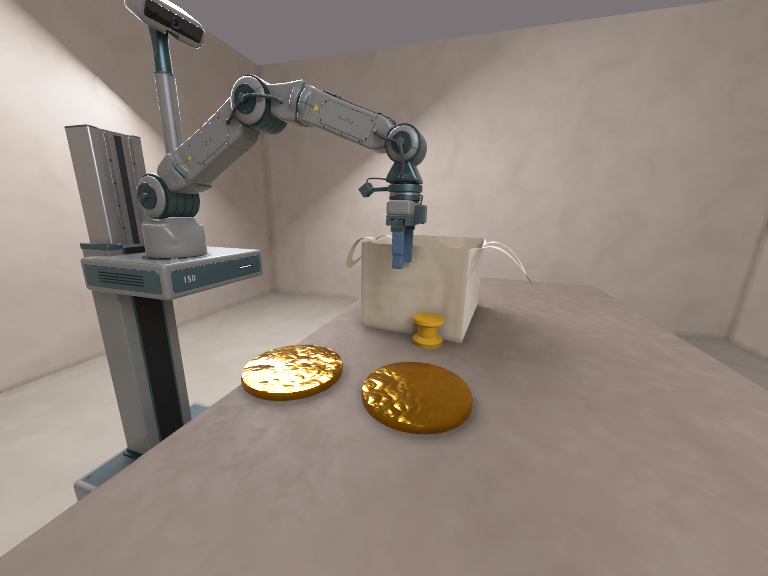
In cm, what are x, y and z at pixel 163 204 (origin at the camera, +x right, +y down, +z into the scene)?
(-56.3, -21.3, 75.3)

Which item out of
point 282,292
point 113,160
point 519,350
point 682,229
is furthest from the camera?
point 282,292

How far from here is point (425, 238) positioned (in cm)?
100.8

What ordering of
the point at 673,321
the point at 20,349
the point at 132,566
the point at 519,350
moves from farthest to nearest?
1. the point at 673,321
2. the point at 20,349
3. the point at 519,350
4. the point at 132,566

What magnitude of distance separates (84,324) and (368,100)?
3170 mm

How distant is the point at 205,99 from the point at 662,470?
3.77 metres

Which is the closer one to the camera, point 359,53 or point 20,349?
point 20,349

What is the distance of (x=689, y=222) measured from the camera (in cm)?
260.6

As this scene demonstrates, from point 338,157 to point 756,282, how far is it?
4060mm

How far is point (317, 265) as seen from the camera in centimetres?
378.7

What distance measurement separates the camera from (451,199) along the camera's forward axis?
3136 millimetres

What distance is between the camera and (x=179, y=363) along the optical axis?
1.05 meters

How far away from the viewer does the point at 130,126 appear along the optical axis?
7.333 feet

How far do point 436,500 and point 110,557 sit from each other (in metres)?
0.29

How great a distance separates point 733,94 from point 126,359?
13.883 feet

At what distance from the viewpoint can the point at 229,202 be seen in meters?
3.19

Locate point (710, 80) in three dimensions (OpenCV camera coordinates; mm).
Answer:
(2620, -1665, 2365)

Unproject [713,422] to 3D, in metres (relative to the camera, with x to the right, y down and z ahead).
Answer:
(0.488, 0.199, 0.436)

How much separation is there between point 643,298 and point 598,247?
65.1 centimetres

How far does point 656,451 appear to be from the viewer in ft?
1.25

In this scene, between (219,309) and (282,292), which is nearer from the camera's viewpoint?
(219,309)

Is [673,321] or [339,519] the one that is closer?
[339,519]

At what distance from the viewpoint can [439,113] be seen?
2.98 m
